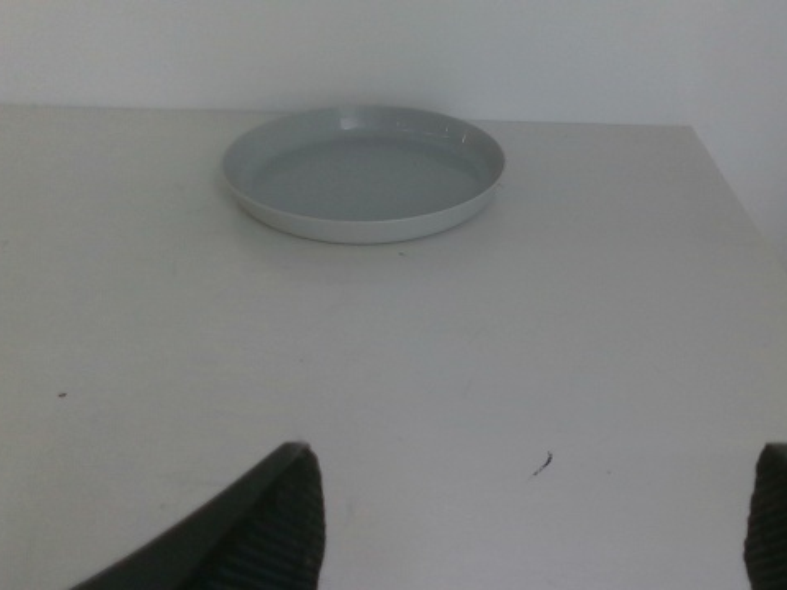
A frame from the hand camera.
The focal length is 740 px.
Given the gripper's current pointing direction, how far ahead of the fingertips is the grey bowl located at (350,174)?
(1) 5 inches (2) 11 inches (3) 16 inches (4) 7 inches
(3) 16 inches
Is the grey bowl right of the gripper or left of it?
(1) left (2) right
(1) left
